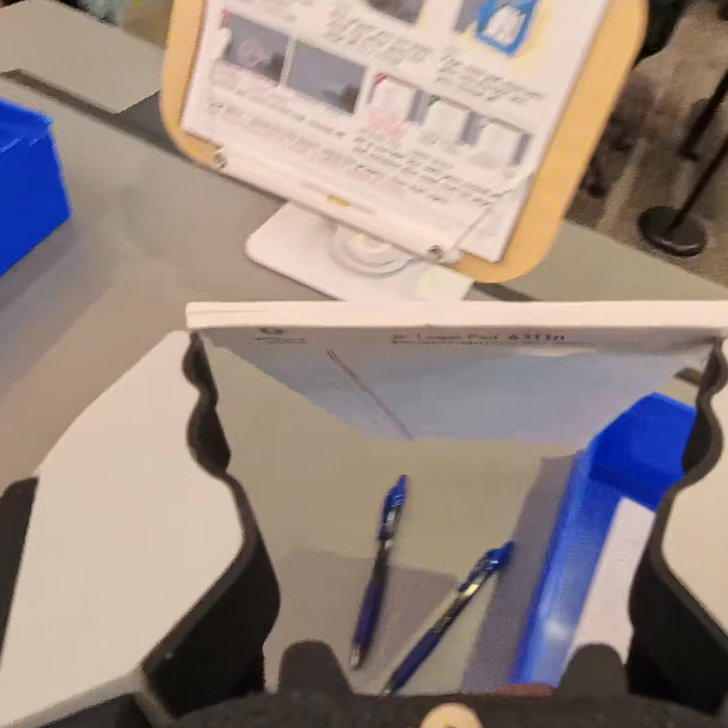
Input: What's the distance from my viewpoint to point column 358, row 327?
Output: 12.5 centimetres
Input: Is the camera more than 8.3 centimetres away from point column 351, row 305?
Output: yes
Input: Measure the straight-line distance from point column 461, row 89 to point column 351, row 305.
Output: 33.3 centimetres
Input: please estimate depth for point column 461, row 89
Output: 39.1 centimetres
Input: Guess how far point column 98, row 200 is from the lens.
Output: 62.5 centimetres
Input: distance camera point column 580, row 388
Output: 15.3 centimetres
